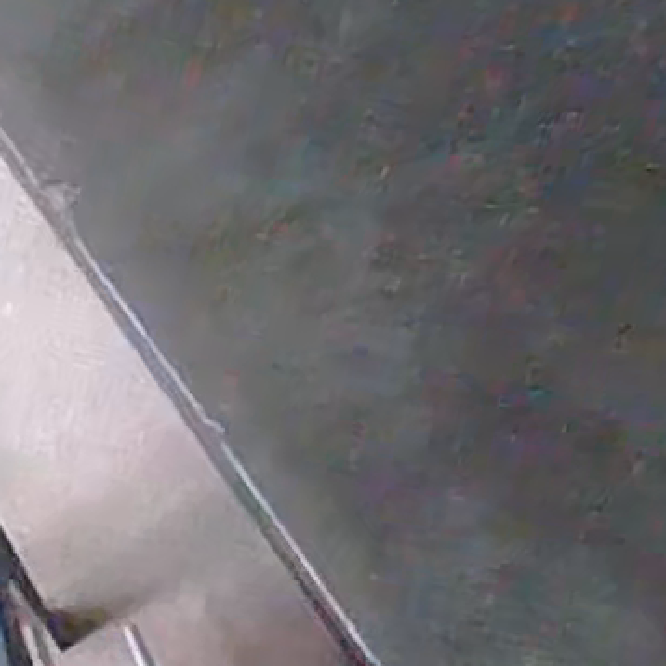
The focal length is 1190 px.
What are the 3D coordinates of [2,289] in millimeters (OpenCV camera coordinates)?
(-300, -39, 1065)

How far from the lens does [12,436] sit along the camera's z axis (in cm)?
101.9

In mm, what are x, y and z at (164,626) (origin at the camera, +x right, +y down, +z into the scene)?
(-142, 247, 973)

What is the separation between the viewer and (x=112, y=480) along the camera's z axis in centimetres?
99.0

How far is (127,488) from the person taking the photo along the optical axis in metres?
0.99

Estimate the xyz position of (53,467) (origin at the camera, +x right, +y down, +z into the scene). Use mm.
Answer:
(-241, 116, 999)

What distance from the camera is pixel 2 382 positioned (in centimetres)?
104.1

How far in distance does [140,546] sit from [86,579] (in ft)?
0.18

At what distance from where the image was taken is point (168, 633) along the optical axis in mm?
970

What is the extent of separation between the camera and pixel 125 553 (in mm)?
982

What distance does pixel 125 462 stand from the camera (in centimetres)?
99.4

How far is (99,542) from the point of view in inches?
38.62

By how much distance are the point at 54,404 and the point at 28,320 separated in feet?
0.28

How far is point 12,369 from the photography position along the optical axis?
104.3cm

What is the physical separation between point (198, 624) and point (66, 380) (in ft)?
0.80
